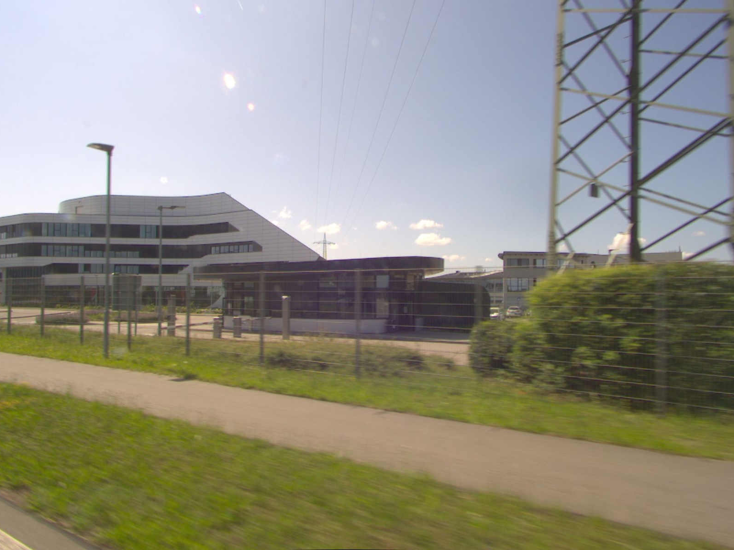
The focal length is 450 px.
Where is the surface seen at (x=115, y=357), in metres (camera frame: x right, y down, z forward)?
(-5.99, 1.89, 10.43)

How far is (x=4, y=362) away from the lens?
384 inches

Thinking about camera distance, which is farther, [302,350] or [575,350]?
[302,350]

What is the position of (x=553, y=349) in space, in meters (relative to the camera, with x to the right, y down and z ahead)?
(3.38, 1.31, 8.33)

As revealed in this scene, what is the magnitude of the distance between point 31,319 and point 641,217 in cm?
1986

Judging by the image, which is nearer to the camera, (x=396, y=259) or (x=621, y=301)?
(x=621, y=301)

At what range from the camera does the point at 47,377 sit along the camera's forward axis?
824 centimetres

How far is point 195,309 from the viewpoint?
36.4ft

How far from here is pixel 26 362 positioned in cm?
989

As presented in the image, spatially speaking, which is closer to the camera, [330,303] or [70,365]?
[330,303]

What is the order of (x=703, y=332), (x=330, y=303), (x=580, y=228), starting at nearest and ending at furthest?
1. (x=703, y=332)
2. (x=330, y=303)
3. (x=580, y=228)

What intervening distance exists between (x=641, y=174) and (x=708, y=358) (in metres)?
8.14

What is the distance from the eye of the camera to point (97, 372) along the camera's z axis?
8.87m

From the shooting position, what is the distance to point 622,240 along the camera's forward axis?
12697 millimetres

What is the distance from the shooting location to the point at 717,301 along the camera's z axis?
657 centimetres

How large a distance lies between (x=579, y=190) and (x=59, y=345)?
1469 centimetres

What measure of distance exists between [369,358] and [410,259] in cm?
1955

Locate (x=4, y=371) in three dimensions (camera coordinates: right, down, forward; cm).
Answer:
(-730, 186, 869)

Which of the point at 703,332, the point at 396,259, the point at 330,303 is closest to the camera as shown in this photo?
the point at 703,332

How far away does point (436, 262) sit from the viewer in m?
30.9

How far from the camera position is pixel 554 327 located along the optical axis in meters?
8.03

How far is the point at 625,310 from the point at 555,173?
4793 mm

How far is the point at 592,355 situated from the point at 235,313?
7405 mm
